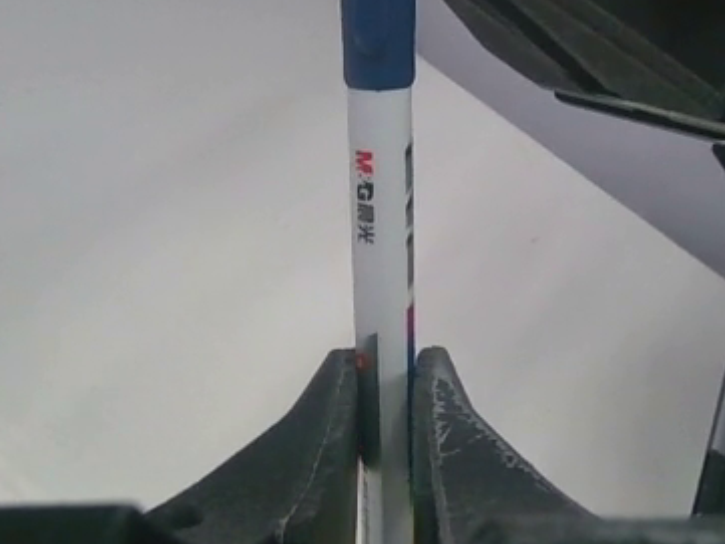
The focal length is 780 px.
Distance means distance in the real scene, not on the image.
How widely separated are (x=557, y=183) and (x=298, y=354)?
1.093 ft

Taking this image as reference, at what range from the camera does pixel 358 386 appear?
5.00 inches

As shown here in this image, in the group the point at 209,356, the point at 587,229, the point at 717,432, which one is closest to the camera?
the point at 209,356

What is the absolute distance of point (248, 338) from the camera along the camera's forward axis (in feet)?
1.348

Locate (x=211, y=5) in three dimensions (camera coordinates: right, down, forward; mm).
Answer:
(-120, -215, 630)

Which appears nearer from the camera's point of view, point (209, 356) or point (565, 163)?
point (209, 356)

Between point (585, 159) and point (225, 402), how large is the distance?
0.469 m

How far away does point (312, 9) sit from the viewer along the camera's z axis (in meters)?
0.695

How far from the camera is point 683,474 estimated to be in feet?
1.532

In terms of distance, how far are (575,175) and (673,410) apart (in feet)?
0.817

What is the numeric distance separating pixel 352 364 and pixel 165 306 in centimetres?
28.9

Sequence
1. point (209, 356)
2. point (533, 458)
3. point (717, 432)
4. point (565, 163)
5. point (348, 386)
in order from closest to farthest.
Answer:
point (348, 386) → point (209, 356) → point (533, 458) → point (717, 432) → point (565, 163)

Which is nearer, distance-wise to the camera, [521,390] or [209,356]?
[209,356]

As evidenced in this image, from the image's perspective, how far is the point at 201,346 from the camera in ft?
1.302

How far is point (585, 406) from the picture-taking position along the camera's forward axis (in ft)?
1.557

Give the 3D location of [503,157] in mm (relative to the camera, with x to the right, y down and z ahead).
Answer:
(119, -97, 649)

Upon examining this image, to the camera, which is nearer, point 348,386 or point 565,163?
point 348,386

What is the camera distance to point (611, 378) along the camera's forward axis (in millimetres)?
503

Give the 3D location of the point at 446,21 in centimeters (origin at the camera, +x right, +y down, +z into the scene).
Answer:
(8.0, -23.8, 72.4)

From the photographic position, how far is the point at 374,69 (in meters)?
0.115

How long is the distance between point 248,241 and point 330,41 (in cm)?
27.7

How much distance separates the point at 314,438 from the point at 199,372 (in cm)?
29.5

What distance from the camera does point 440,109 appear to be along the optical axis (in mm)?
661
